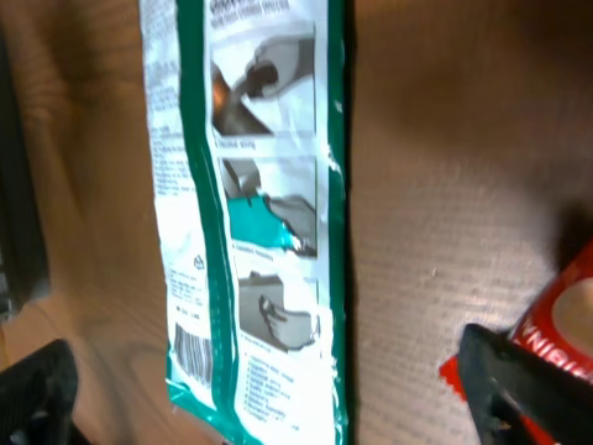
Please check if the fingers are aligned to the red stick packet within 5 centimeters. (yes/no) No.
Find the distance between the red stick packet and the camera. Use cm. A rough figure will do. 10 centimeters.
